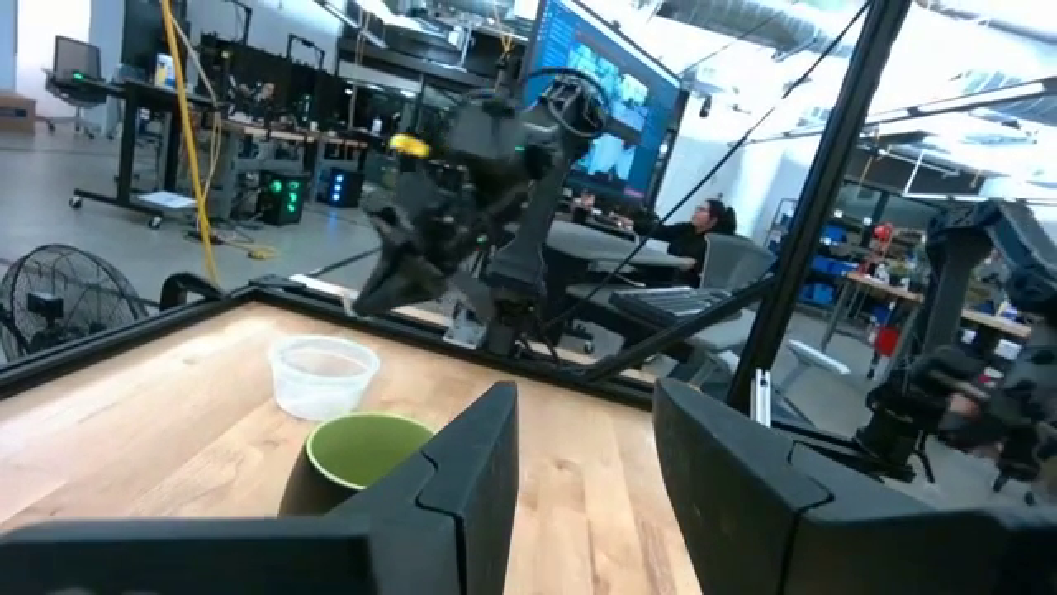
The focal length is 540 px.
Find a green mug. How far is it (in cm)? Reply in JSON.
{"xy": [357, 447], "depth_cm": 34.4}
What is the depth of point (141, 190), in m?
3.566
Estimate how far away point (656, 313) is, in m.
1.007
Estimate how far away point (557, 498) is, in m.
0.505
